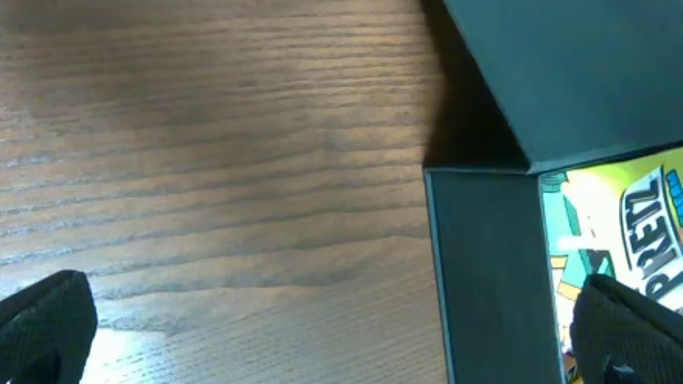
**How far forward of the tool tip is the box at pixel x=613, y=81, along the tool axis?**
Something like 6.8 inches.

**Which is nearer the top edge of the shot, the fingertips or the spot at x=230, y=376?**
The fingertips are closer to the top edge than the spot at x=230, y=376.

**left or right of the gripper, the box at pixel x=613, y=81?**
Right.

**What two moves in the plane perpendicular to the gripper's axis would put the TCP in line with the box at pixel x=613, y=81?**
Move 5.8 inches right and 1.0 inches down.

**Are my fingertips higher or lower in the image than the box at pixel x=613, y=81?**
In the image, the fingertips appear lower than the box at pixel x=613, y=81.

